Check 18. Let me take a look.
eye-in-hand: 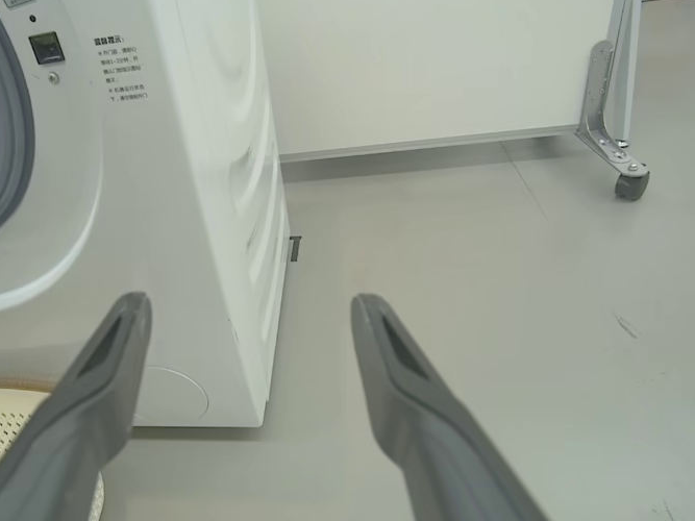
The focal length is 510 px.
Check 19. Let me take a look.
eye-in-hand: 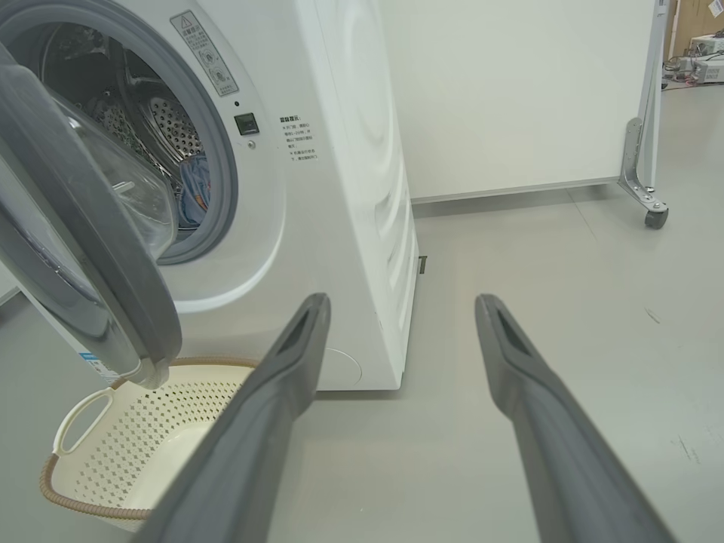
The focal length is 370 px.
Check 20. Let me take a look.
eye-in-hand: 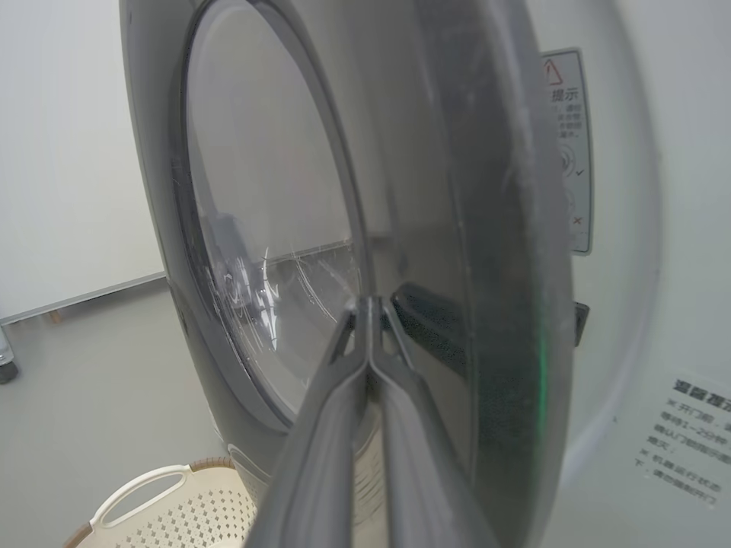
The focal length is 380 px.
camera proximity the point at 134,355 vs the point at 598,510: The point at 598,510
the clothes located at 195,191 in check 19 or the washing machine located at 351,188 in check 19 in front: The washing machine
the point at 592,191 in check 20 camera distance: 150 mm
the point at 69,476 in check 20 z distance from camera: 587 mm
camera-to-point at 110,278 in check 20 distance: 1122 mm
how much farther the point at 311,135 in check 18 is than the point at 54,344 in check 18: 596 mm
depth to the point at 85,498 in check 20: 551 mm
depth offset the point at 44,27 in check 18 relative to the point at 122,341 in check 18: 257 mm
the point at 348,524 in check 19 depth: 476 mm
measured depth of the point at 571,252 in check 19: 878 mm
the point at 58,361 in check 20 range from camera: 884 mm
